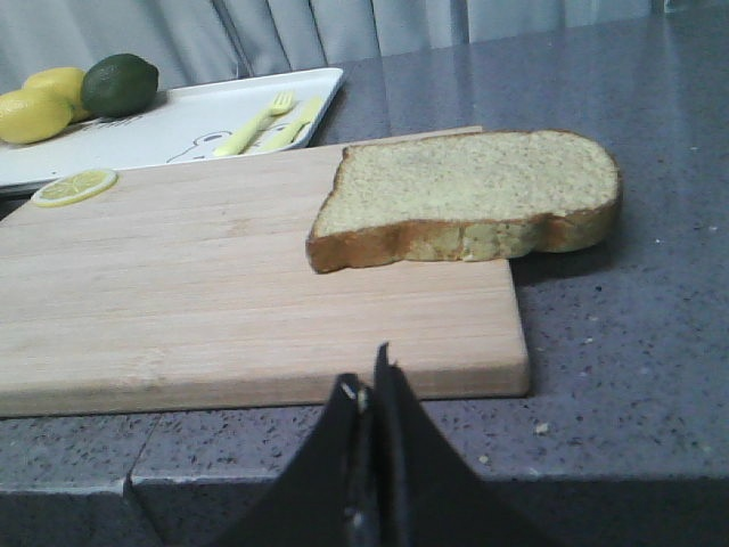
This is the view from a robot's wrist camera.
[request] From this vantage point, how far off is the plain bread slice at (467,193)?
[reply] Roughly 27.0 cm.
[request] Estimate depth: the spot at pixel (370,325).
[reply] Its depth is about 22.2 cm.
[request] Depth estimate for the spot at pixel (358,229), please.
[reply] Roughly 25.5 cm from the viewpoint.
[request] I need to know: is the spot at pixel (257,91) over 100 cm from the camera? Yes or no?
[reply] No
